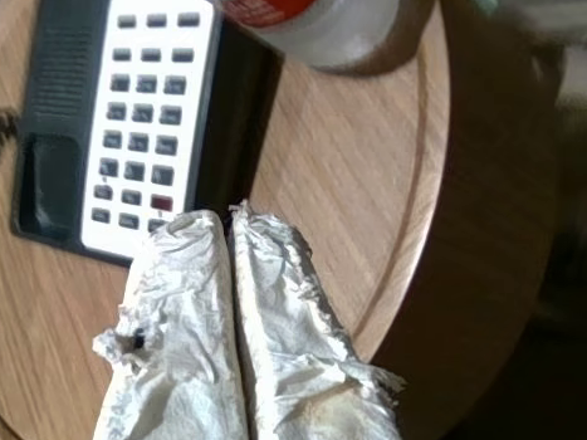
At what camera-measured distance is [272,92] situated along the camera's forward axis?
0.436 m

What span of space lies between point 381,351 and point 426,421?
0.102m

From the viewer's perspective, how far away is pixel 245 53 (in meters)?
0.416

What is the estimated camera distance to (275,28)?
1.190 ft

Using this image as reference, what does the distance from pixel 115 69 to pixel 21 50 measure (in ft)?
0.515

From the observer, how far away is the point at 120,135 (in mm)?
432

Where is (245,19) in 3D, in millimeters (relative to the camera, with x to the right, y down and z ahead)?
(-23, -86, 356)

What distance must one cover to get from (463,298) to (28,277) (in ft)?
0.902

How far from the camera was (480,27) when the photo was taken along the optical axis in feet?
1.335

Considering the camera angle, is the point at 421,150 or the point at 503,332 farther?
the point at 503,332

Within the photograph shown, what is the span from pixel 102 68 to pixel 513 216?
23.3 cm

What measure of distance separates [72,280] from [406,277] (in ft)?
0.738

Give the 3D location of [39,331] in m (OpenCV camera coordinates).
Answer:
(-0.165, 0.071, 0.497)

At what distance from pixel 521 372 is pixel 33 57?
64.7 centimetres

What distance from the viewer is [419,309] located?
381mm

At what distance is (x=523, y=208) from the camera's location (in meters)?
0.452

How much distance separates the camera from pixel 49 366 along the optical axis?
19.16 inches

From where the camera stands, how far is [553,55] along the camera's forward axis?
933 millimetres

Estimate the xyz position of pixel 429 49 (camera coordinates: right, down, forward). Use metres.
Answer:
(0.057, -0.076, 0.383)
